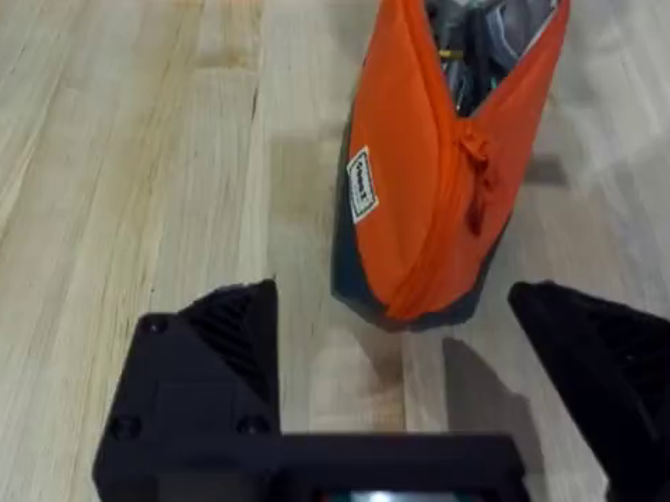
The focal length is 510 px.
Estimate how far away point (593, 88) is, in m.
0.369
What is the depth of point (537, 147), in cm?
33.9
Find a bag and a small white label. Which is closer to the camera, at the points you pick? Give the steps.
Bag: pixel (431, 175), depth ≈ 21.8 cm
Small white label: pixel (362, 196), depth ≈ 26.5 cm
Depths: 21.8 < 26.5
Answer: bag
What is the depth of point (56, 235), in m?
0.296
